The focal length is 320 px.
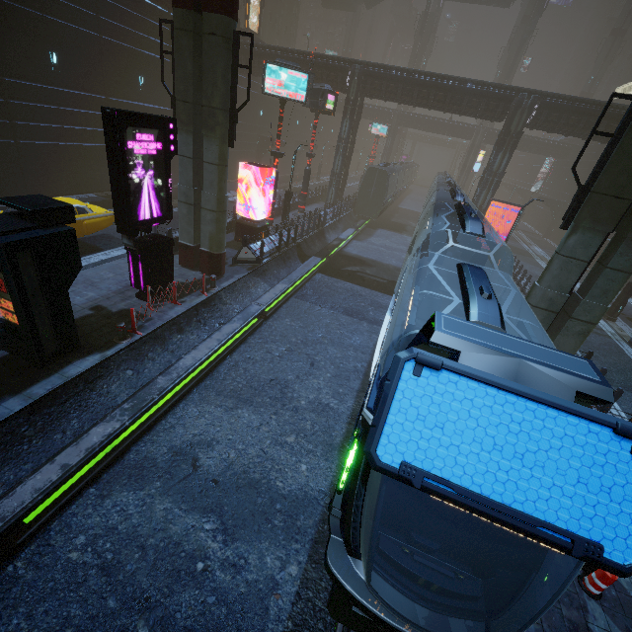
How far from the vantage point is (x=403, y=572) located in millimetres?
4031

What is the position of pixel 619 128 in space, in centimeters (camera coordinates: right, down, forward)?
(800, -493, 832)

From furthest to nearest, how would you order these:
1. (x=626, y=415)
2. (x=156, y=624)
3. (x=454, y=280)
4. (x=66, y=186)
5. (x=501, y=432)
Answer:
(x=66, y=186)
(x=626, y=415)
(x=454, y=280)
(x=156, y=624)
(x=501, y=432)

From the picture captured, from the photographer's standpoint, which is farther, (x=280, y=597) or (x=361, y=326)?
(x=361, y=326)

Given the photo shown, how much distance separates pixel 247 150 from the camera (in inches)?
1492

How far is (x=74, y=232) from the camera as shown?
782cm

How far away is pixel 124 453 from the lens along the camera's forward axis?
782cm

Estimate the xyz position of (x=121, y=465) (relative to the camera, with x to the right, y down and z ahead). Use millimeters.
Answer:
(-4641, 3579, 7559)

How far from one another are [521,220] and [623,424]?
66.1 meters

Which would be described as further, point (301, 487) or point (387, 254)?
point (387, 254)

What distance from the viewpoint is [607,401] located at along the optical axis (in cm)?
337

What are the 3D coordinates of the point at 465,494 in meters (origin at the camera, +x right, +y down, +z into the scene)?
(1.45, 1.73, 3.07)

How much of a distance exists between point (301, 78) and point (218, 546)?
21515mm

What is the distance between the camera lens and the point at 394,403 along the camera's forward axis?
338 cm

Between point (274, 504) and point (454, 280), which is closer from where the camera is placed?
point (274, 504)

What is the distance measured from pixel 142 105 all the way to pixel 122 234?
1955cm

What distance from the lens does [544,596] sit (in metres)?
5.89

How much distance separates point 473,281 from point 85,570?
359 inches

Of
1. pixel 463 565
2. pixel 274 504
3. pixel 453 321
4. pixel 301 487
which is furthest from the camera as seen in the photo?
pixel 301 487

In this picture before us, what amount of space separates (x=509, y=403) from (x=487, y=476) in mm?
755

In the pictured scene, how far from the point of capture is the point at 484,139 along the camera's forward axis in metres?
49.9

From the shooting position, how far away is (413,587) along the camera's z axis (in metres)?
4.00

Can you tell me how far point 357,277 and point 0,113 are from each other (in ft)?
68.9
